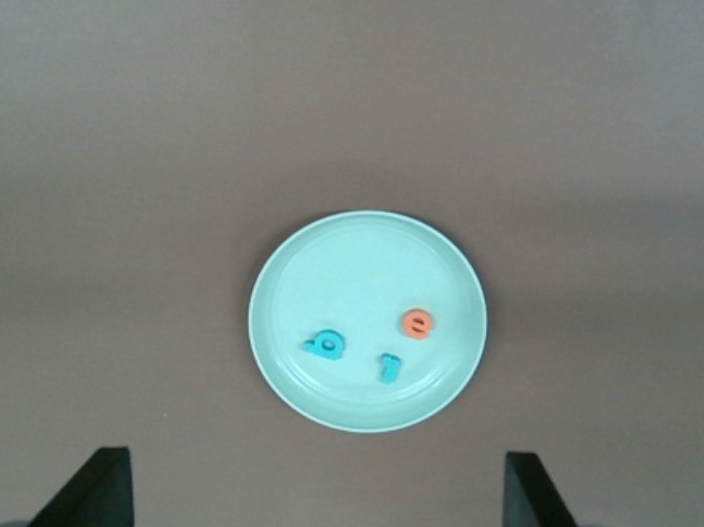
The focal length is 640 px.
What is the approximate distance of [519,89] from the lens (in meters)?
0.49

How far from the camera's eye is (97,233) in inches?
21.22

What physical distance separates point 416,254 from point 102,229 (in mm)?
266

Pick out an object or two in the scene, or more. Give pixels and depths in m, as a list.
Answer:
- green plate (329, 275): 0.538 m

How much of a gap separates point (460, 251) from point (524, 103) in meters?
0.13

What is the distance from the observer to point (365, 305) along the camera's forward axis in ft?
1.79

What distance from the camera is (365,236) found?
524 millimetres

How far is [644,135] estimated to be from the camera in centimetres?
49.8

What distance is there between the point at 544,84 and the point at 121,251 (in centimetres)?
37.5

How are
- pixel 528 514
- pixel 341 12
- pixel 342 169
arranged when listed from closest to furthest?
1. pixel 528 514
2. pixel 341 12
3. pixel 342 169

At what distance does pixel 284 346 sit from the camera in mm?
554

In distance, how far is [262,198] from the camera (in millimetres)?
525

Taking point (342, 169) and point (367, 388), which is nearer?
point (342, 169)

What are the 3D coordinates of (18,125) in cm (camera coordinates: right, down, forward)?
(-27.1, -11.3, 51.4)

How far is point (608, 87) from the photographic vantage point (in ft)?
1.60

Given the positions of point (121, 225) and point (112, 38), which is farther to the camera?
point (121, 225)

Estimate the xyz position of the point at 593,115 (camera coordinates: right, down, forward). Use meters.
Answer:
(0.193, -0.118, 0.495)

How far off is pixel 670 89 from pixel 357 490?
0.44 m
